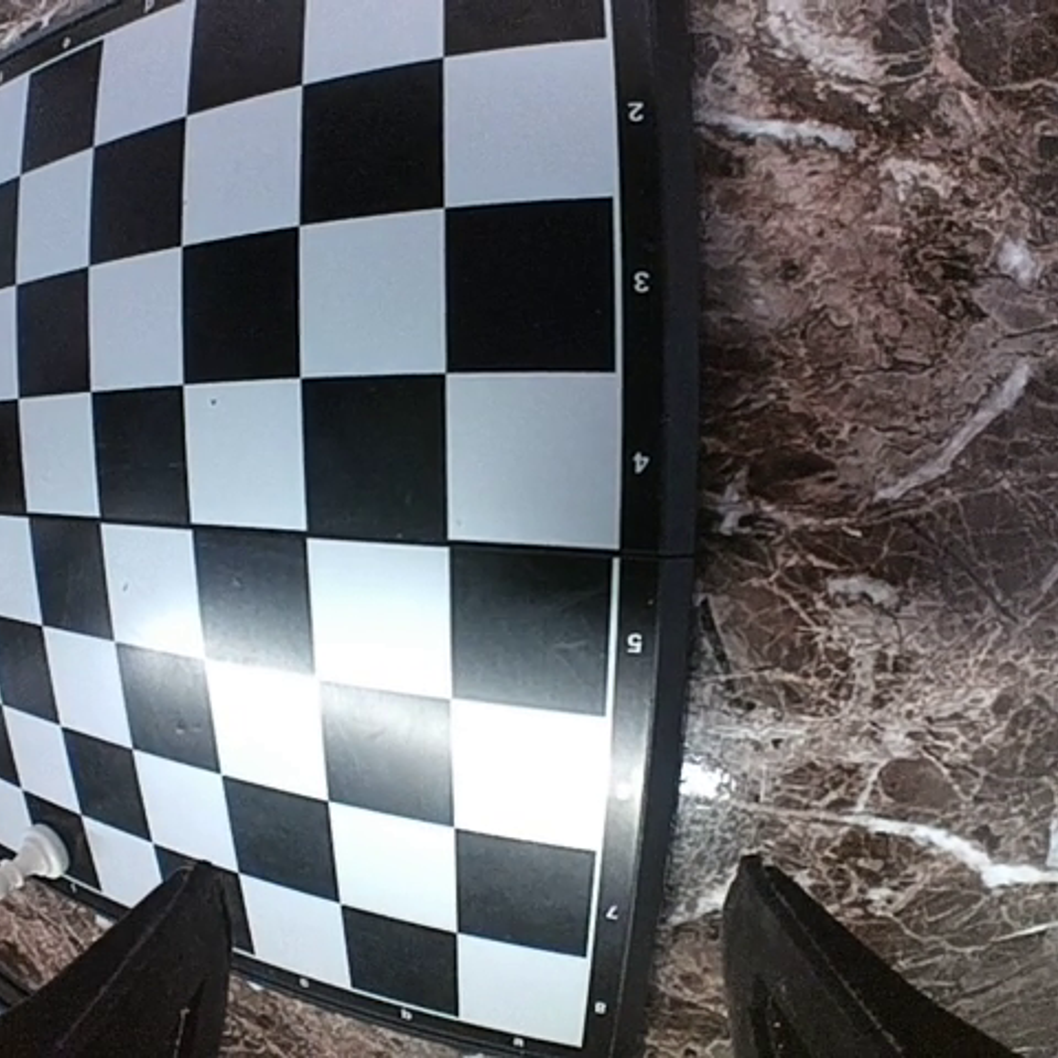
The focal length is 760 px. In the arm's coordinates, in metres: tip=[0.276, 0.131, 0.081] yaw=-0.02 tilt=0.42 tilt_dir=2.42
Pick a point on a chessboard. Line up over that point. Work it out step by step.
Chessboard: pixel (281, 309)
Going straight down, the gripper lands at: (567, 746)
Gap right in the picture ≈ -0.061 m
Gap up in the picture ≈ 0.086 m
Picture right, in the arm's axes = (cos(yaw), sin(yaw)) = (cos(-0.02), sin(-0.02)) = (1.000, -0.020)
Picture up, in the arm's axes = (-sin(yaw), cos(yaw)) = (0.020, 1.000)
Move = gap right × picture right + gap up × picture up = -0.061 × (1.000, -0.020) + 0.086 × (0.020, 1.000) = (-0.059, 0.087) m
Target = tip + move = (0.276, 0.131) + (-0.059, 0.087) = (0.217, 0.218) m
Distance to move = √((-0.059)² + 0.087²) = 0.105 m
Lined up before the move (within 0.02 m)? 0.105 ≥ 0.02, so no
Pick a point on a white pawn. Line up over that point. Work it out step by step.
White pawn: pixel (40, 858)
Going straight down, the gripper lands at: (567, 746)
Gap right in the picture ≈ -0.168 m
Gap up in the picture ≈ -0.074 m
Picture right, in the arm's axes = (cos(yaw), sin(yaw)) = (cos(-0.02), sin(-0.02)) = (1.000, -0.020)
Picture up, in the arm's axes = (-sin(yaw), cos(yaw)) = (0.020, 1.000)
Move = gap right × picture right + gap up × picture up = -0.168 × (1.000, -0.020) + (-0.074) × (0.020, 1.000) = (-0.169, -0.071) m
Target = tip + move = (0.276, 0.131) + (-0.169, -0.071) = (0.107, 0.060) m
Distance to move = √((-0.169)² + (-0.071)²) = 0.183 m
Lined up before the move (within 0.02 m)? 0.183 ≥ 0.02, so no
